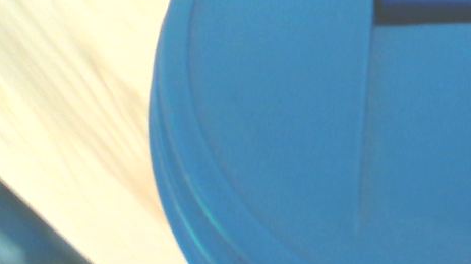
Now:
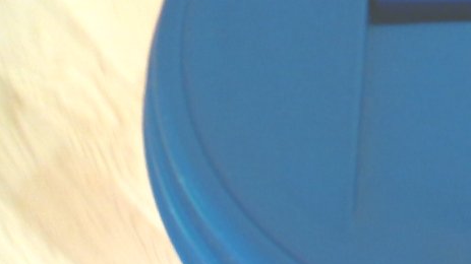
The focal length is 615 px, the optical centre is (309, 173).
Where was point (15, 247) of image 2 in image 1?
[117, 203]
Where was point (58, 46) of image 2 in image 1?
[157, 11]
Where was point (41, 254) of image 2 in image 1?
[139, 209]
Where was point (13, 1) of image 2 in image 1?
out of view
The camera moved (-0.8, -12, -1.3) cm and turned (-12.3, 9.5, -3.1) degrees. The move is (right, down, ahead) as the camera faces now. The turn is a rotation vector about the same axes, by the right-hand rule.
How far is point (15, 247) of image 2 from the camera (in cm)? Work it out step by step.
Match in image 1: (117, 203)
Lens distortion: small
Without the rotation = (117, 203) rotated by (12.3, -9.5, 3.1) degrees = (-4, 53)
Parallax in y = 53 - 247 = -194 px
Pixels from centre = 53 - 173 = -120 px
Depth = (focal length * move down - pixels from centre * move ahead) / parallax = (615 * (-12) - (-120) * (-1.3)) / (-194) = (-7380 - 156) / (-194) = -7536 / (-194) = 38.8 cm
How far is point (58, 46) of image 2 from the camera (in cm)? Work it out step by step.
Match in image 1: (157, 11)
Lens distortion: small
Without the rotation = (157, 11) rotated by (12.3, -9.5, 3.1) degrees = (38, -169)
Parallax in y = -169 - 46 = -215 px
Pixels from centre = -169 - 173 = -342 px
Depth = (focal length * move down - pixels from centre * move ahead) / parallax = (615 * (-12) - (-342) * (-1.3)) / (-215) = (-7380 - 444.6) / (-215) = -7824.6 / (-215) = 36.4 cm
